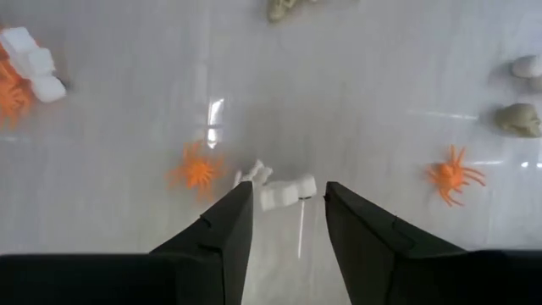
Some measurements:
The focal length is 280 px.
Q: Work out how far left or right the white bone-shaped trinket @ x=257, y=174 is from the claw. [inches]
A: Left 0.7 in
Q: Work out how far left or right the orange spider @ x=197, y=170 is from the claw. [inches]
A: Left 2.0 in
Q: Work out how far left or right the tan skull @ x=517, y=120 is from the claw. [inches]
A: Right 5.2 in
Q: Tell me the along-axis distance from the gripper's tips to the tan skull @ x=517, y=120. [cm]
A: 5.6 cm
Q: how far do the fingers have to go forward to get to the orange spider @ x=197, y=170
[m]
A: 0.044 m
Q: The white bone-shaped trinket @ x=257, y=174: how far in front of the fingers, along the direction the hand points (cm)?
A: 4.2 cm
